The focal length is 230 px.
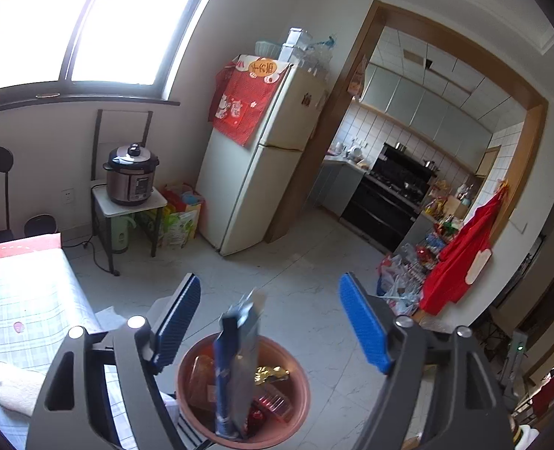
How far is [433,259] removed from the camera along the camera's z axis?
6.578ft

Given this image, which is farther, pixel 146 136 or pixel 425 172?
pixel 425 172

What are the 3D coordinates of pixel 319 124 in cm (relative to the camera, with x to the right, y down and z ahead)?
(32.0, -74.3, 156.1)

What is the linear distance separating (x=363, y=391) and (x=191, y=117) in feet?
7.027

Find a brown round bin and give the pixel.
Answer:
(295, 419)

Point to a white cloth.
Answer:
[15,388]

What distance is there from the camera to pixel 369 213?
113.69 inches

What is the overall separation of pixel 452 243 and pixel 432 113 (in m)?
2.006

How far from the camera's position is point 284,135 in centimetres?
132.1

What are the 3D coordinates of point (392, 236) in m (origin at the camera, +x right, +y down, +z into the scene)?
(1.543, 0.156, 2.784)

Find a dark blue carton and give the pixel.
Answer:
(235, 373)

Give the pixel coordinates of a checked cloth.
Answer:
(22, 299)

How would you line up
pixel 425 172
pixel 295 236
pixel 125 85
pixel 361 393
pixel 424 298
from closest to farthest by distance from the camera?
pixel 125 85
pixel 361 393
pixel 424 298
pixel 295 236
pixel 425 172

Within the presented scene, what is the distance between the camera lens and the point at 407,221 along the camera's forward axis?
261.7 cm

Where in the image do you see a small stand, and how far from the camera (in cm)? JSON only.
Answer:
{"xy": [113, 204], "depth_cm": 95.2}

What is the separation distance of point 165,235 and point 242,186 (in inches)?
24.25

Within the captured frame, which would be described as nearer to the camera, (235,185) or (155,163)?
(155,163)

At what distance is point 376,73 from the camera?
249.9 cm

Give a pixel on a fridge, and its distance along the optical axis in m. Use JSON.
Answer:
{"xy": [255, 158], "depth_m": 1.285}

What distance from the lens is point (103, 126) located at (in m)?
0.915

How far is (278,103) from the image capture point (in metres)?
1.128

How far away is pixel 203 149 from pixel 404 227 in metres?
2.531

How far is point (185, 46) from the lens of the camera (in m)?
1.000
